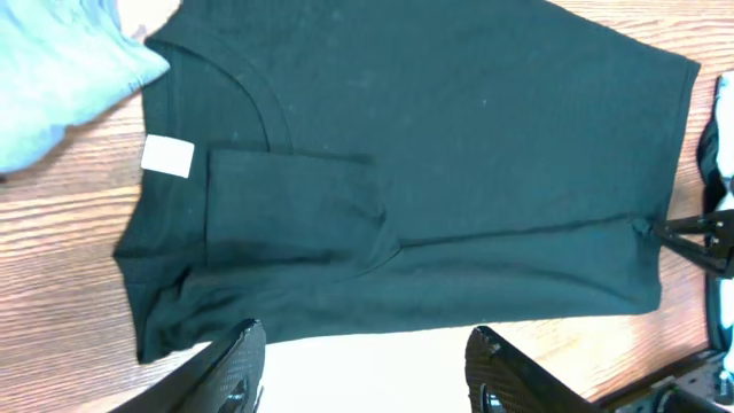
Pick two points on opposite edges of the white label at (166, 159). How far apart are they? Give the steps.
Real size ≈ 2.8 cm
Opposite edges: (163, 173), (171, 138)
Size in the image = sqrt((171 - 163)^2 + (173 - 138)^2) = 36 px
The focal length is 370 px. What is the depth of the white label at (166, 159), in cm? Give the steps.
Depth = focal length * real size / size in the image = 370 * 2.8 / 36 = 28.8 cm
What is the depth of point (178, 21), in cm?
29.0
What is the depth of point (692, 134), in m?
0.52
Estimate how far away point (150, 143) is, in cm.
28.9
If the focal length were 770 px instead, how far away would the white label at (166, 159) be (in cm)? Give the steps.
Depth = focal length * real size / size in the image = 770 * 2.8 / 36 = 59.9 cm
